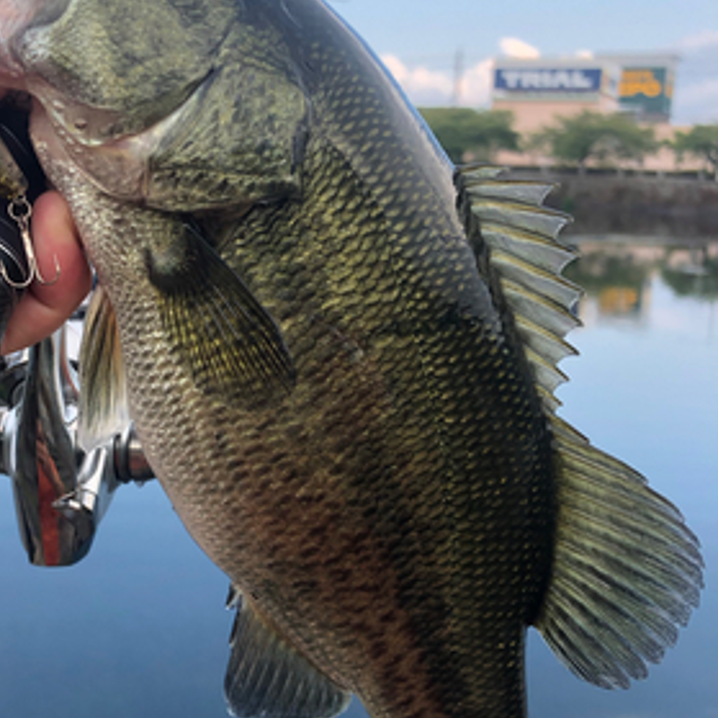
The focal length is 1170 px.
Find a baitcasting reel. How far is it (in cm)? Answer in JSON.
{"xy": [55, 449], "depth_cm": 31.5}
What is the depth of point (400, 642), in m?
0.226
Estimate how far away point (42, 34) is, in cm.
20.1
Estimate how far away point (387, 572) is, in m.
0.220
